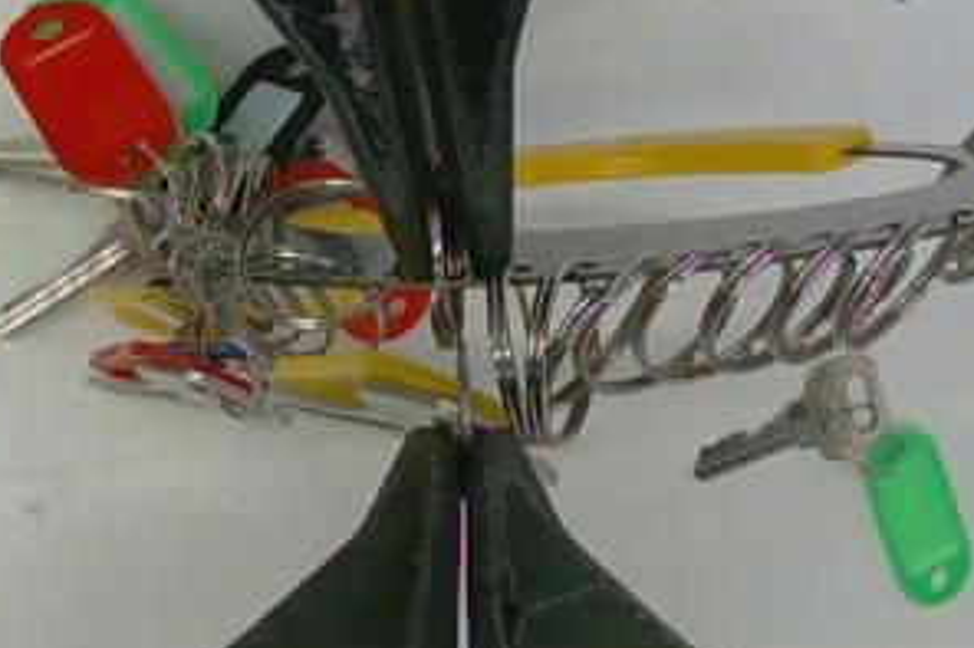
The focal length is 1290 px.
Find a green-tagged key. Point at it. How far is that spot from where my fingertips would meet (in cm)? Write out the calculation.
Where the fingertips would meet: at (467, 452), depth ≈ 14.9 cm
Green-tagged key: at (919, 518), depth ≈ 31.9 cm
Forward = object depth - fingertip depth = 31.9 - 14.9 = 17.0 cm
Right of the fingertips ≈ 11.0 cm
Down from the fingertips ≈ 3.6 cm
Distance = √(forward² + right² + down²) = √(17.0² + 11.0² + 3.6²) = 20.6 cm
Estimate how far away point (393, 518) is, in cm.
11.2
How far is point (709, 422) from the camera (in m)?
0.30
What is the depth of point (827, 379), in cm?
30.9
